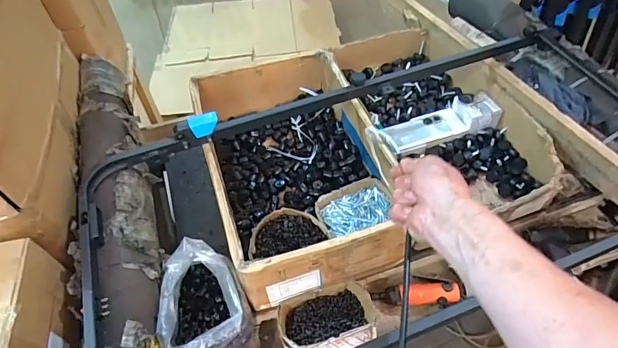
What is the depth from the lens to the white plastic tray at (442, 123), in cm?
97.0
